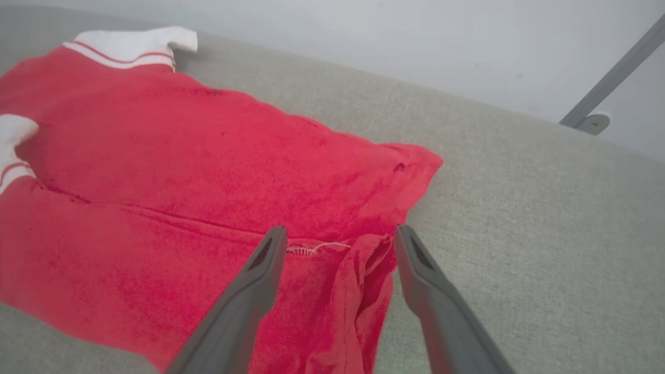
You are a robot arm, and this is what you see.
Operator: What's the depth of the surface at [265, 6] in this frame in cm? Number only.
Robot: 41.3
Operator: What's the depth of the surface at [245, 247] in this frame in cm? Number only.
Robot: 18.5
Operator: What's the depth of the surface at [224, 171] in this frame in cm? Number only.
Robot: 21.7
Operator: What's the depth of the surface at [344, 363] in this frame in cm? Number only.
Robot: 14.6
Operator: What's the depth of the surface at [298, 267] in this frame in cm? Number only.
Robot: 17.5
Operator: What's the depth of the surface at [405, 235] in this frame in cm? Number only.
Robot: 9.9
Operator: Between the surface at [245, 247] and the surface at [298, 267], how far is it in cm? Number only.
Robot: 4.1
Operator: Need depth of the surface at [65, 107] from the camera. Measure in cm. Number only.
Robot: 23.5
